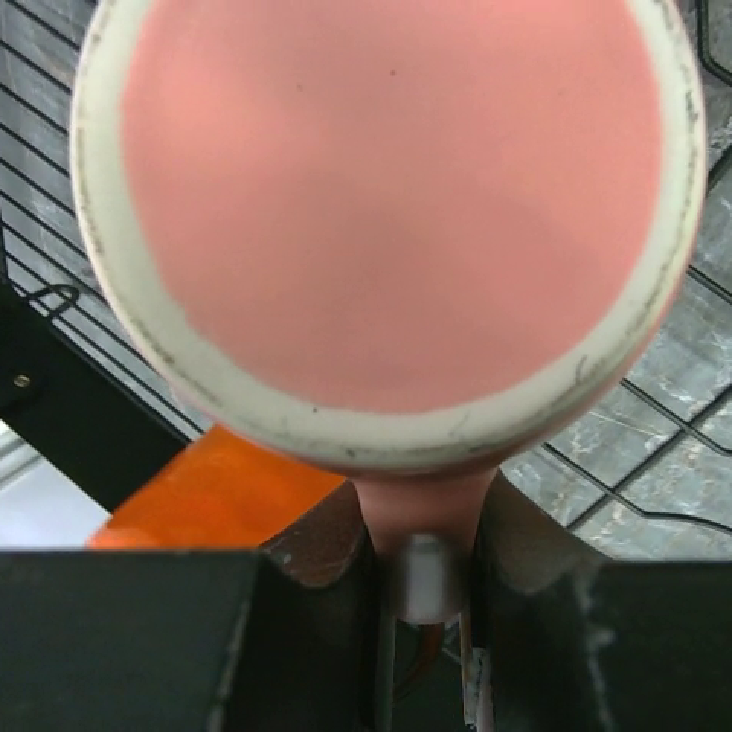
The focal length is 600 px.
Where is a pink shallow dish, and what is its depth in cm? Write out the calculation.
Pixel: (389, 229)
Edges: (84, 237), (693, 237)
Apparent size = 693 - 84 = 609 px
Physical size ≈ 6.5 cm
Depth = focal length · physical size / apparent size = 600 · 6.5 / 609 = 6.4 cm
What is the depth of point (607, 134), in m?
0.063
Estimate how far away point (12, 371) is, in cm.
27.0
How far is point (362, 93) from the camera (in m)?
0.065
